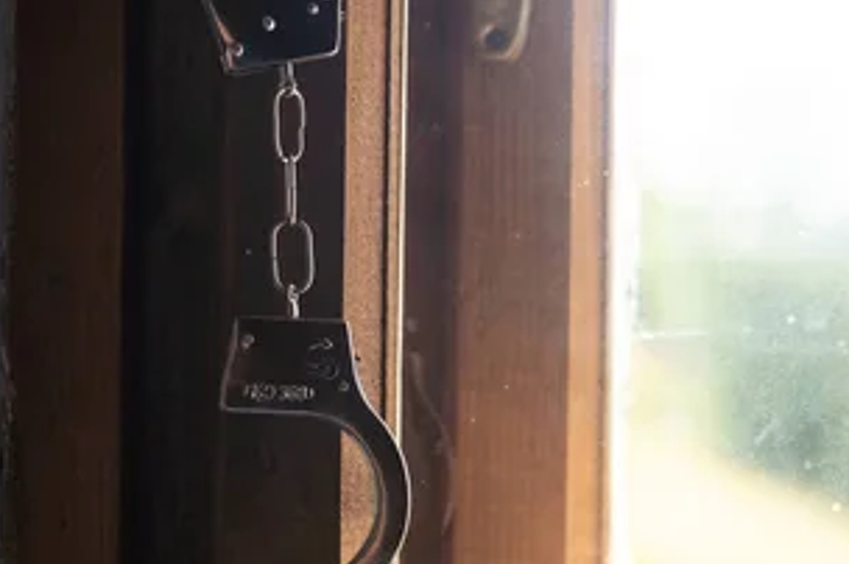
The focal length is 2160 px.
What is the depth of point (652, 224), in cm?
62.0
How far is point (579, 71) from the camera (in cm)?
61.7
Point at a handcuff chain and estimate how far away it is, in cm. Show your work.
Position in the image: (291, 188)
Endpoints: (286, 65), (294, 316)
Apparent size = sqrt((294 - 286)**2 + (316 - 65)**2) = 251 px
Actual size ~ 6.4 cm
Distance from the camera = focal length * actual size / apparent size = 2160 * 6.4 / 251 = 55.1 cm
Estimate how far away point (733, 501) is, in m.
0.607
